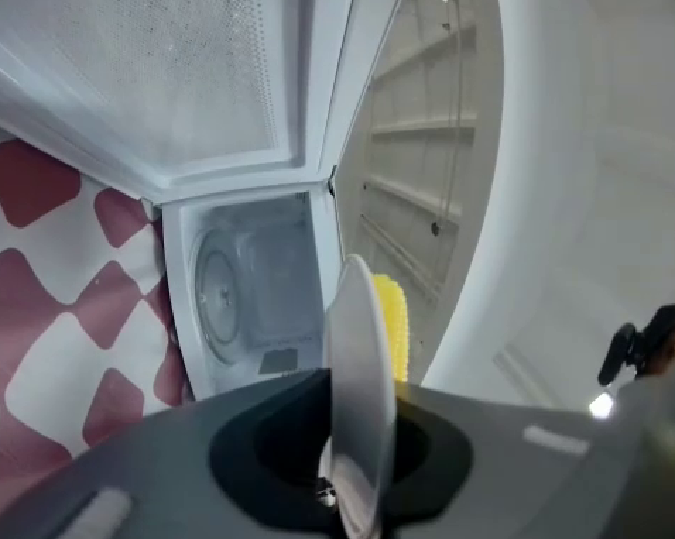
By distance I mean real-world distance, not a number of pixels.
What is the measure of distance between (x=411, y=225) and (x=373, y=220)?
1567mm

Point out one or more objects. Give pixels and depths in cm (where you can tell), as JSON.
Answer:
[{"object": "plate", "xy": [362, 371], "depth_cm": 9.1}, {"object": "corn", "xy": [393, 329]}]

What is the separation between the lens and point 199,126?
0.425 feet

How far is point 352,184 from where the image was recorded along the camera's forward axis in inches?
205.13

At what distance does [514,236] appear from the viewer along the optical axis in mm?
1419

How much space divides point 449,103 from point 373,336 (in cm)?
378.2

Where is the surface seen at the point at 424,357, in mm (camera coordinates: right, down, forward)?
(977, 991, 2213)

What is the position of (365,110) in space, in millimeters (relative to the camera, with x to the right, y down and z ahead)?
(678, -3704, 4248)

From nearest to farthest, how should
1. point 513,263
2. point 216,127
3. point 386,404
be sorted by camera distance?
1. point 386,404
2. point 216,127
3. point 513,263

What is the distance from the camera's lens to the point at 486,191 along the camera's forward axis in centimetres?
116.8

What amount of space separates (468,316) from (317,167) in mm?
2100

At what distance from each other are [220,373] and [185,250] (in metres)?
0.191

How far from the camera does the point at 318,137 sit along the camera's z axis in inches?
6.71

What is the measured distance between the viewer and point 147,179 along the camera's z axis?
165 millimetres

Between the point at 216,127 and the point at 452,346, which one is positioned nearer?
the point at 216,127

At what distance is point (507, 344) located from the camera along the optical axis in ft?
8.176

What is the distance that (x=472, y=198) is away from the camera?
1.283 m

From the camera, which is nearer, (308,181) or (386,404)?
(386,404)
